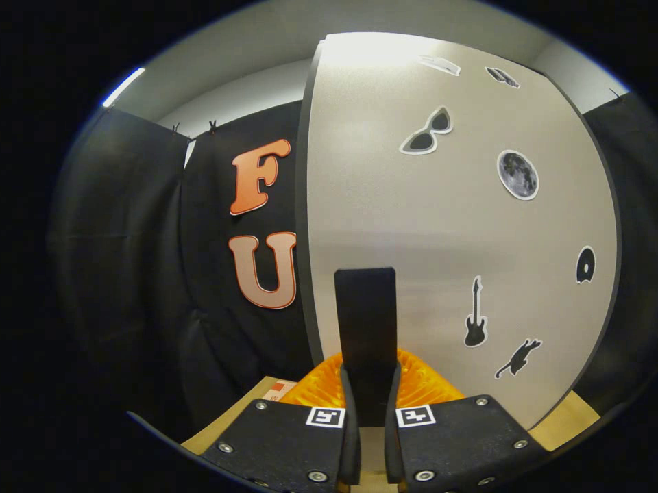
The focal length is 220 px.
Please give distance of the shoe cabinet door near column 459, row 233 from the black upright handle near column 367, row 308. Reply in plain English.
The shoe cabinet door near column 459, row 233 and the black upright handle near column 367, row 308 sit about 8.1 cm from each other.

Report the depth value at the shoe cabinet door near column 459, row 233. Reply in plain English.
Looking through the camera, the shoe cabinet door near column 459, row 233 is about 12.6 cm away.

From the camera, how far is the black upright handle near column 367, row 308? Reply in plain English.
The black upright handle near column 367, row 308 appears at a camera distance of 10.9 cm.

